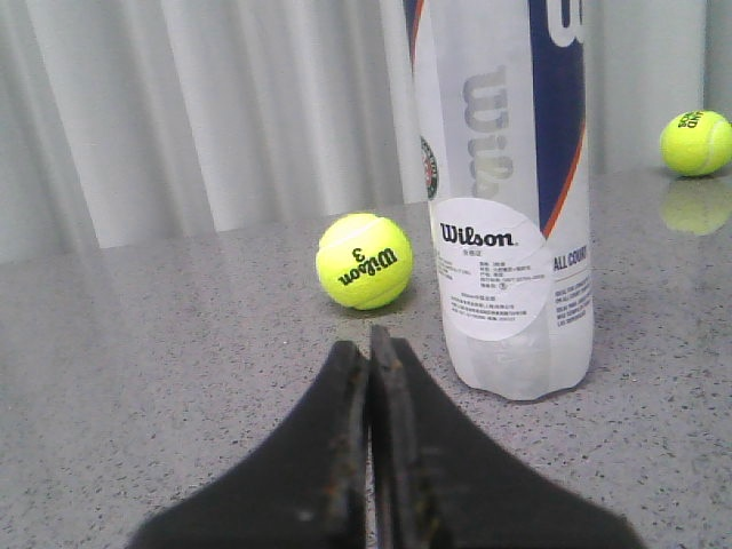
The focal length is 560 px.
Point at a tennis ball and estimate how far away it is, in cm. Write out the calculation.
Pixel: (364, 260)
Endpoints: (318, 250), (411, 272)
Span in the image = sqrt((411 - 318)^2 + (272 - 250)^2) = 96 px
Physical span ≈ 6.5 cm
Depth = focal length * physical span / span in the image = 560 * 6.5 / 96 = 37.9 cm
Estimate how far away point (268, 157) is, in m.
0.68
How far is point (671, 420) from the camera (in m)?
0.25
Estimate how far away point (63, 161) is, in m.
0.67
